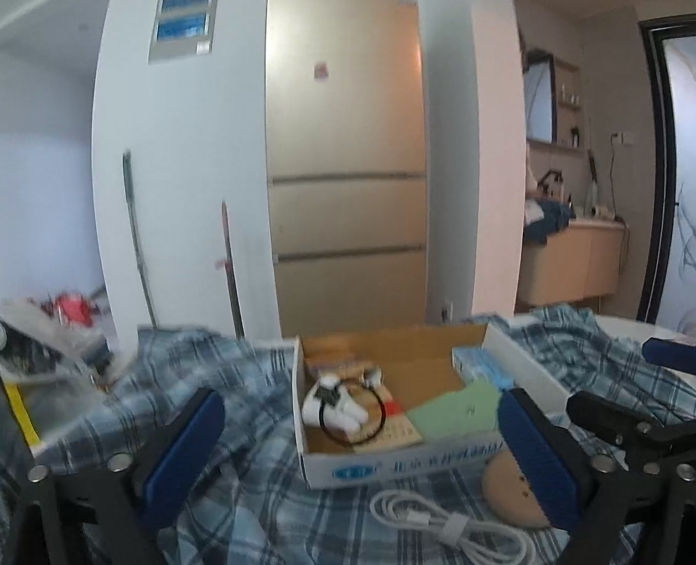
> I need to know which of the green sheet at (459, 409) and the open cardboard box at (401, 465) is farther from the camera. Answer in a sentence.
I'd go with the green sheet.
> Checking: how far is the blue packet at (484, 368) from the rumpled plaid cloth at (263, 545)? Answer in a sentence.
I get 0.272 metres.
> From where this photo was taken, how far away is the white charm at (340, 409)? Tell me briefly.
About 0.261 metres from the camera.
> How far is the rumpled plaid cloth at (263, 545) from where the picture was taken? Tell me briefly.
0.155 metres from the camera.
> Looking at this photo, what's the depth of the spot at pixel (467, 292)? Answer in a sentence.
I'd say 1.387 metres.
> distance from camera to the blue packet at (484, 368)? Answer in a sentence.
The depth is 0.331 metres.
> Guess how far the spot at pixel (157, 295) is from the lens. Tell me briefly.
Approximately 1.513 metres.
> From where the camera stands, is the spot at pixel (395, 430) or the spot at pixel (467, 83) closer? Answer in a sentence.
I'd say the spot at pixel (395, 430).
